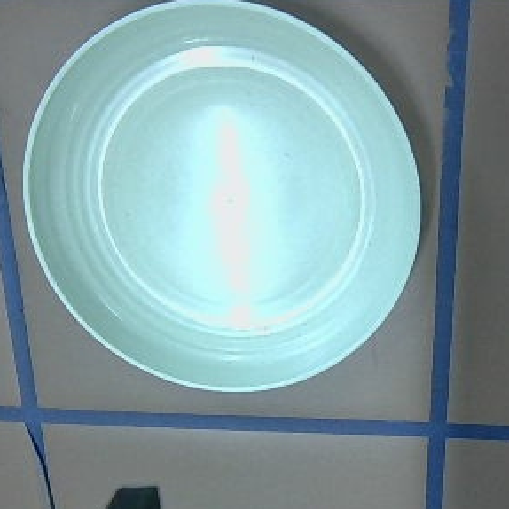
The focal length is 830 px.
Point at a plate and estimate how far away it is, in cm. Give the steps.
Pixel: (222, 201)
Opposite edges: (42, 105), (403, 286)
Apparent span = sqrt((403 - 42)^2 + (286 - 105)^2) = 404 px
Actual span: about 19.6 cm
Distance = focal length * actual span / apparent span = 830 * 19.6 / 404 = 40.3 cm
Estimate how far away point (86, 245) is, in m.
0.431
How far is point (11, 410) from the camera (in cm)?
48.7
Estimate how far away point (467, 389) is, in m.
0.459
